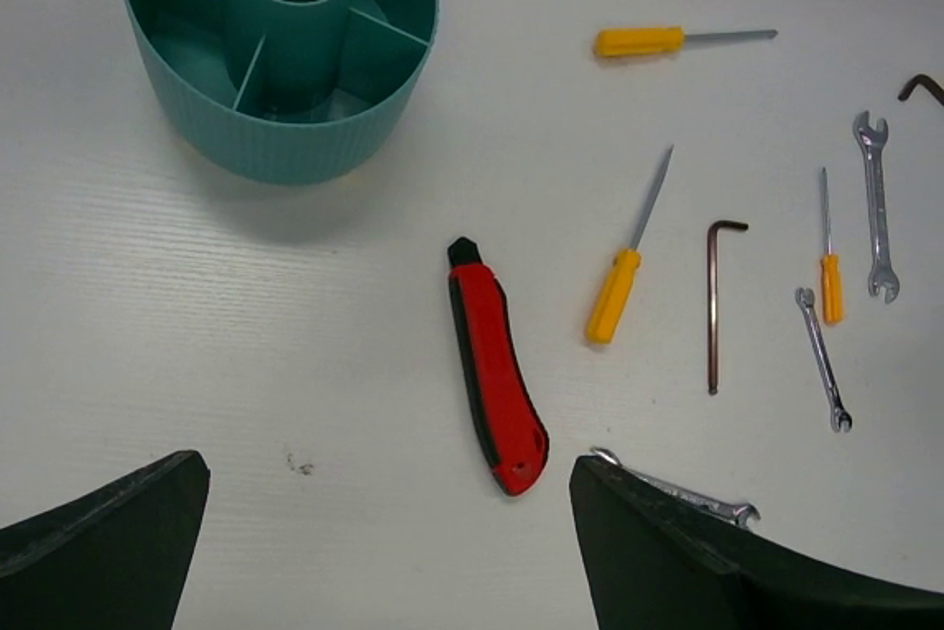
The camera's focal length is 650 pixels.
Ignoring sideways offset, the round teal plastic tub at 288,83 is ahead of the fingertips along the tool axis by 10 in.
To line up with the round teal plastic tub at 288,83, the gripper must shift left.
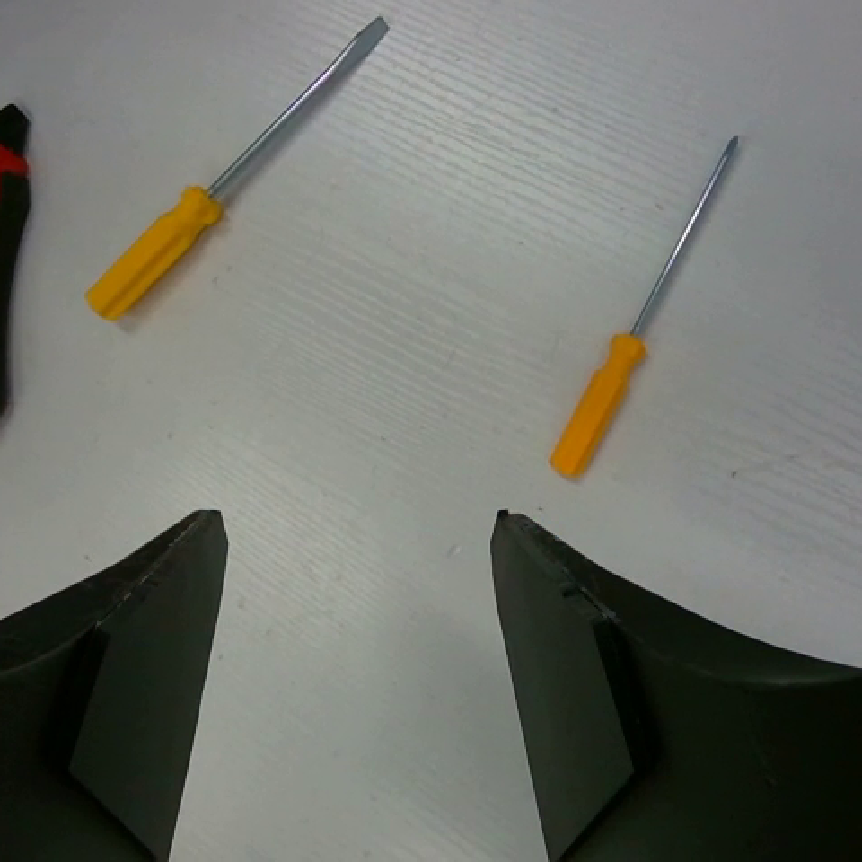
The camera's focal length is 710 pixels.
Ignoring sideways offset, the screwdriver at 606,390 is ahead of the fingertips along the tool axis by 3 in.
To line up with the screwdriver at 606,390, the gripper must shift right.
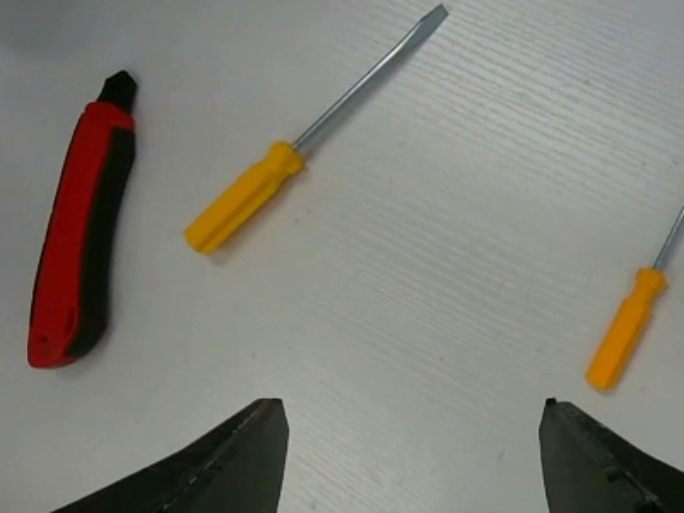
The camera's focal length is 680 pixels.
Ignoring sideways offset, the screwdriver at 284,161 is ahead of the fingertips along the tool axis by 7 in.
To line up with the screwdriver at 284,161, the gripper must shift left.
